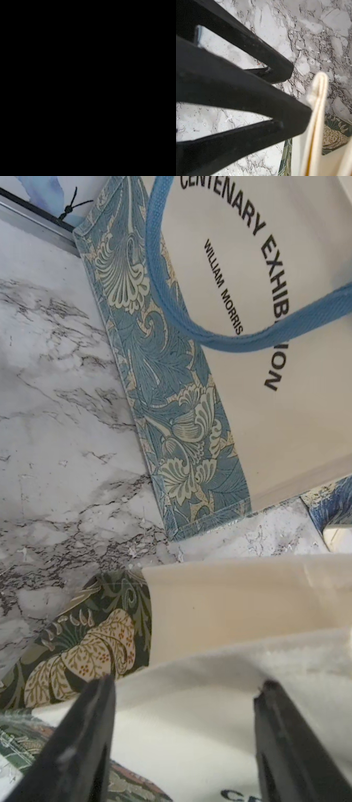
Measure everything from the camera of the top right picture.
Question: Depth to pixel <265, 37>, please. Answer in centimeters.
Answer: Around 34.0 cm.

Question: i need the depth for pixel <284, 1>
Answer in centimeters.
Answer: Around 34.1 cm.

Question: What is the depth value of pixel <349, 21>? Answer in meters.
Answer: Around 0.300 m.

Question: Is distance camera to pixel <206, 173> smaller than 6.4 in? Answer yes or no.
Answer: Yes.

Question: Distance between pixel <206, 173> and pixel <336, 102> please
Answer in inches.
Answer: Around 9.5 in.

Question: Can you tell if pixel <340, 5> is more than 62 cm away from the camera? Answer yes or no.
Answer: No.

